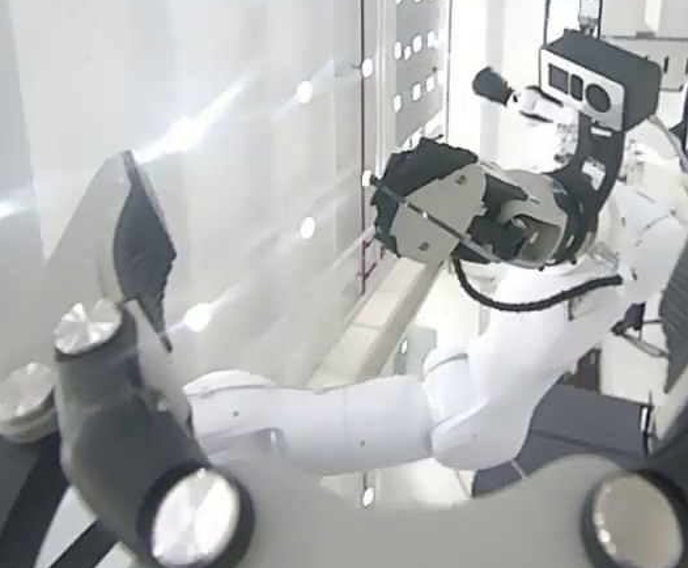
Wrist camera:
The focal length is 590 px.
From the camera, how far is pixel [264, 60]? Tell me briefly. In this image, the depth of pixel [264, 60] is roughly 615 centimeters.
From the camera, how far is pixel [680, 16]? Tell me briefly. In this image, the depth of pixel [680, 16] is roughly 315 centimeters.
From the camera, how far is pixel [107, 62]? Tell me briefly. In this image, the depth of pixel [107, 62] is roughly 485 centimeters.
From the camera, how far is pixel [447, 5]? Tell me briefly. In this image, the depth of pixel [447, 5] is roughly 685 centimeters.
From the camera, how far is pixel [56, 45]? Tell me briefly. In this image, the depth of pixel [56, 45] is roughly 449 centimeters.
From the camera, how far is pixel [254, 539]? Tell me briefly. In this image, the depth of pixel [254, 539] is roughly 7 centimeters.
